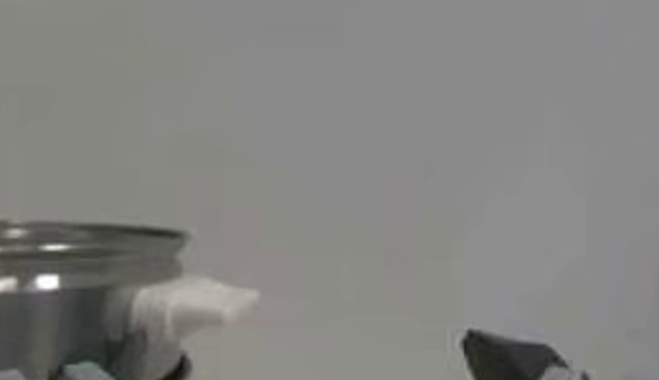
### Depth to pixel (645, 282), please. [centimetres]
67.7 centimeters

### Depth to pixel (211, 348), please. [centimetres]
71.4 centimeters

### Depth to pixel (219, 345), please. [centimetres]
71.4 centimeters

### Depth to pixel (371, 95), please. [centimetres]
69.9 centimeters

### Depth to pixel (57, 307), please. [centimetres]
33.5 centimeters

### Depth to pixel (221, 77), please. [centimetres]
71.2 centimeters

### Tell me the distance from the viewpoint to pixel (462, 378). [centimetres]
69.3 centimeters

